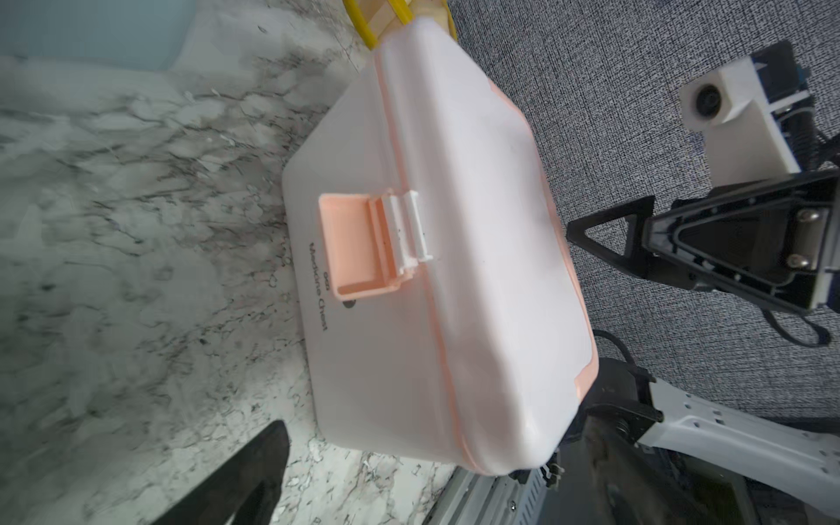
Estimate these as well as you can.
[request] What's the left-right separation from the fingertips to the peach latch located at (374, 241)? Report lengths in cm.
[reply] 2.5cm to the left.
[request] What is the vertical displacement of the peach latch located at (374, 241) from the gripper axis in the gripper's frame? Report lengths in cm.
[reply] 3.8cm up.
[request] What's the forward offset of the peach latch located at (374, 241) from the fingertips along the tool axis? Report lengths in cm.
[reply] 6.1cm.
